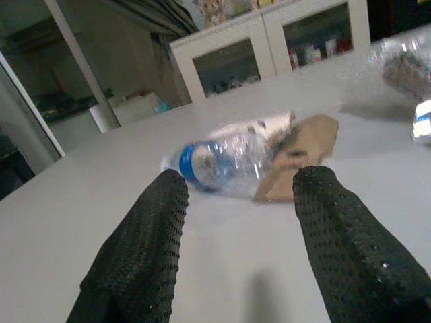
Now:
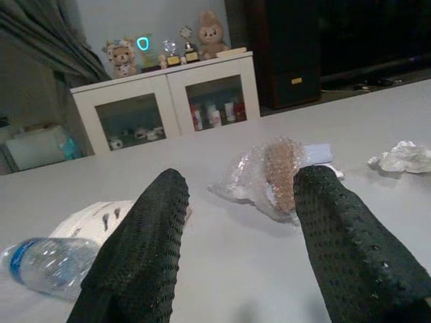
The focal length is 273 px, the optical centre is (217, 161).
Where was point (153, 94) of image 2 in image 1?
[248, 39]
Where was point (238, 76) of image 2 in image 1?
[345, 5]
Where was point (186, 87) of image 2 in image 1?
[284, 27]
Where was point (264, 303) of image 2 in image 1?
out of view
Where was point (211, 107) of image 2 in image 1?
[309, 48]
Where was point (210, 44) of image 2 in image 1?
out of view
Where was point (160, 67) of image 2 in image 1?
[251, 11]
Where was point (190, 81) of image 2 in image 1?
[288, 18]
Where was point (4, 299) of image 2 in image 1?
hidden
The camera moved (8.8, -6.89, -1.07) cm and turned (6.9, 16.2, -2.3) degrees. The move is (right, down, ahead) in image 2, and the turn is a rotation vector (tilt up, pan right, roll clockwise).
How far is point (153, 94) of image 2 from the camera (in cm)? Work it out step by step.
In image 1: (248, 39)
Lens distortion: small
With the camera's turn undone = (248, 39) rotated by (-6.9, -16.2, 2.3) degrees = (175, 76)
Disparity in x = 175 - 153 = 22 px
Pixels from centre = 175 - 217 = -42 px
Depth = (focal length * move right - pixels from centre * move ahead) / disparity = (273 * 8.8 - (-42) * (-1.07)) / 22 = (2402.4 - 44.94) / 22 = 2357.46 / 22 = 107.2 cm
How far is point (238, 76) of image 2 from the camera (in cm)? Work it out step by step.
In image 1: (345, 5)
Lens distortion: small
With the camera's turn undone = (345, 5) rotated by (-6.9, -16.2, 2.3) degrees = (260, 60)
Disparity in x = 260 - 238 = 22 px
Pixels from centre = 260 - 217 = 43 px
Depth = (focal length * move right - pixels from centre * move ahead) / disparity = (273 * 8.8 - 43 * (-1.07)) / 22 = (2402.4 - (-46.01)) / 22 = 2448.41 / 22 = 111.3 cm
